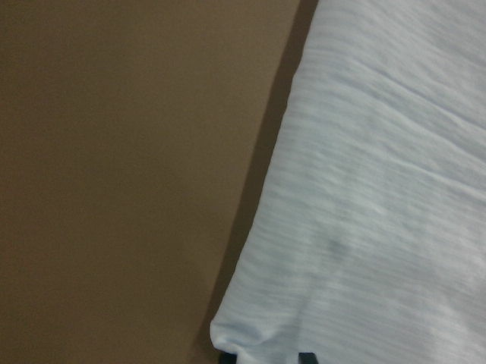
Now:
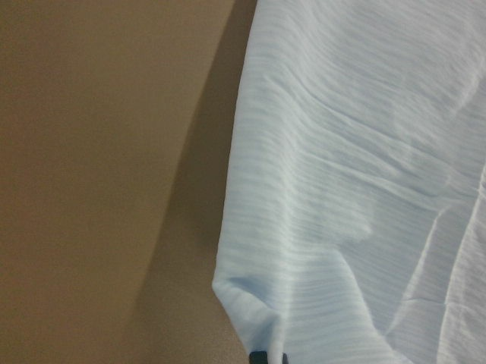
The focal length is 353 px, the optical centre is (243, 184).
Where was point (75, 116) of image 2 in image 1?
[114, 127]
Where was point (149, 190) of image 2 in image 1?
[205, 218]
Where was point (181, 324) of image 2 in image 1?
out of view
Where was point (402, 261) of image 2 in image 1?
out of view
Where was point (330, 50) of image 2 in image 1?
[429, 31]
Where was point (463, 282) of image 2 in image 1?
out of view
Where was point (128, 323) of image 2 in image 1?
out of view
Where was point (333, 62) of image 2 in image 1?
[433, 47]
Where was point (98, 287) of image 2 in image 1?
[145, 340]
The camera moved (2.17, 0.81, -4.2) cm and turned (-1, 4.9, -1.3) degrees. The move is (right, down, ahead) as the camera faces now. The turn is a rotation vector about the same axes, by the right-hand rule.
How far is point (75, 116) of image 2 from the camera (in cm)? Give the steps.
Match in image 1: (114, 127)
Lens distortion: small
Corrected for the turn = (114, 127) rotated by (1, -4.9, 1.3) degrees = (80, 115)
Disparity in x = 80 - 75 = 5 px, too small to triangulate
Depth ~ 18.4 cm
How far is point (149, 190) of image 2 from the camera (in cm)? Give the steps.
Match in image 1: (205, 218)
Lens distortion: small
Corrected for the turn = (205, 218) rotated by (1, -4.9, 1.3) degrees = (173, 211)
Disparity in x = 173 - 149 = 24 px
Pixels from centre = 173 - 243 = -70 px
Depth = (focal length * move right - pixels from centre * move ahead) / disparity = (353 * 2.17 - (-70) * (-4.2)) / 24 = (766.01 - 294) / 24 = 472.01 / 24 = 19.7 cm
